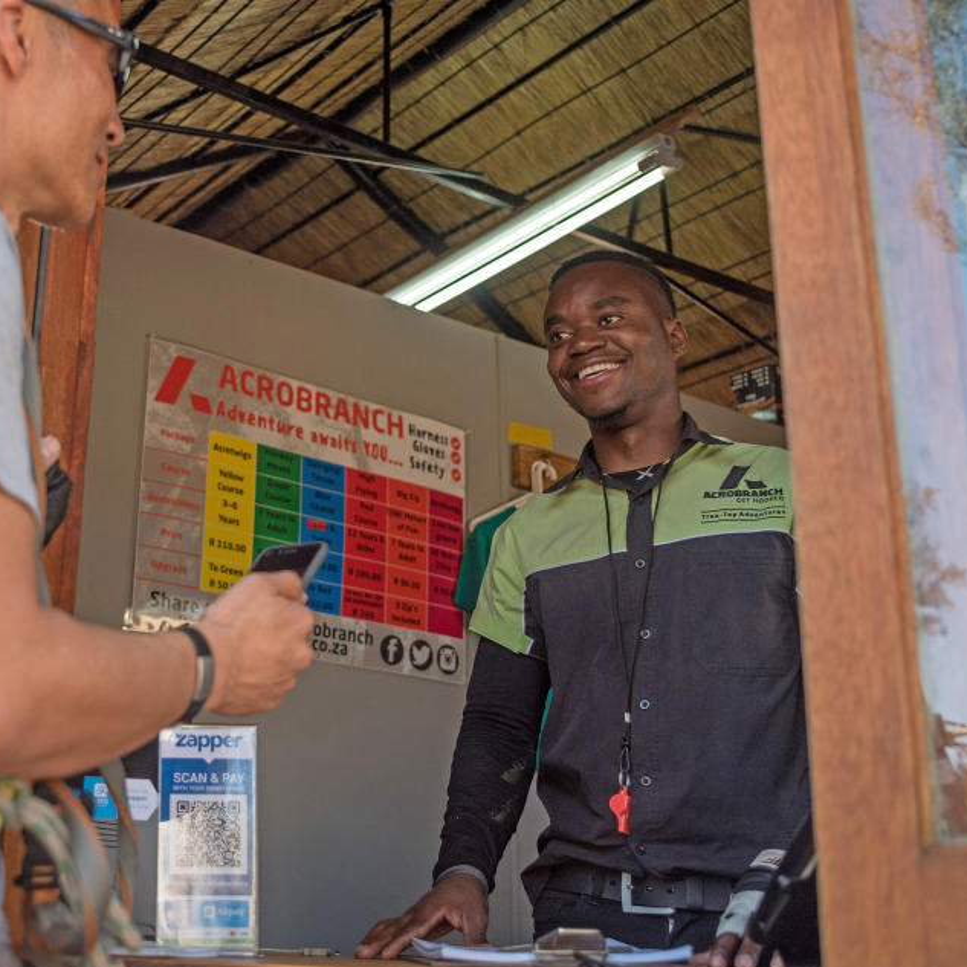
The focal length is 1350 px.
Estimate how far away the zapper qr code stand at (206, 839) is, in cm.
175.3
